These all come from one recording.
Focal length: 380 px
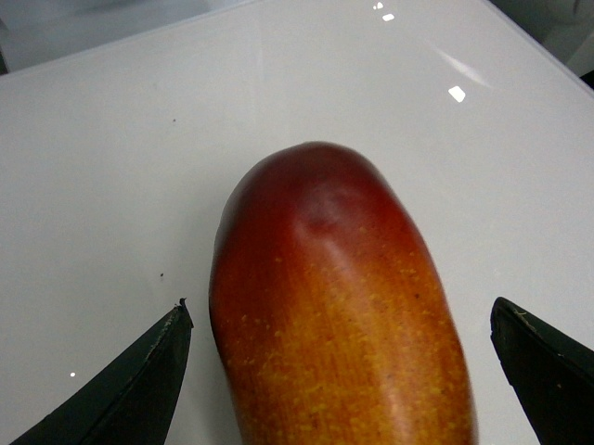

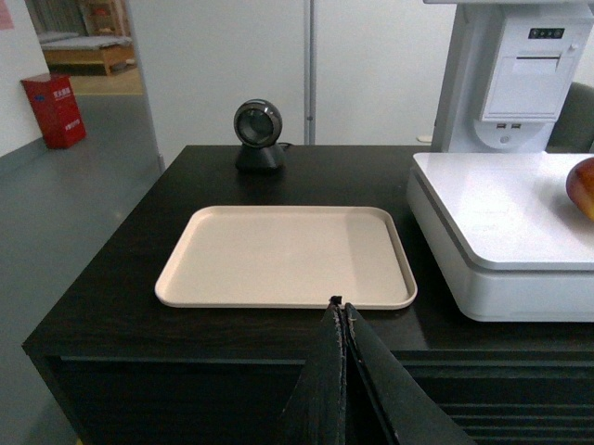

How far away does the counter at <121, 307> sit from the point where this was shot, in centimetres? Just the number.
41.9
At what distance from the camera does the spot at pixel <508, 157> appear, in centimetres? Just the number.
57.3
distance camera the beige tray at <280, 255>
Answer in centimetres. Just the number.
50.1
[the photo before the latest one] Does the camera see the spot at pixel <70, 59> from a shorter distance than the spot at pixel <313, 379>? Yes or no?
no
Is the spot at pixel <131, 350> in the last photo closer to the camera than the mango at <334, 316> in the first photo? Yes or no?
no
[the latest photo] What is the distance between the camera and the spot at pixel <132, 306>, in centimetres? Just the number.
42.1
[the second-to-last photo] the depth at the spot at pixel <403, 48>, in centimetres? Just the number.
20.7
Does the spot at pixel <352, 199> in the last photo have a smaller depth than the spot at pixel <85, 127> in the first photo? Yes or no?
no
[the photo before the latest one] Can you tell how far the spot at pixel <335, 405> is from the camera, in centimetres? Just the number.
7.2
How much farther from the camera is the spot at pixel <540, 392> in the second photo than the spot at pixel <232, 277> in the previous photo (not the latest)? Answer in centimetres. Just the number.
29.3
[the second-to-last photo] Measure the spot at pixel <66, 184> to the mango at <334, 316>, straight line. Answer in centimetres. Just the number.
14.6
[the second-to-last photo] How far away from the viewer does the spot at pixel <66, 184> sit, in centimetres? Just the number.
16.3
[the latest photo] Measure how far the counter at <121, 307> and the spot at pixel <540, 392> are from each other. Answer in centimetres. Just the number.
45.7
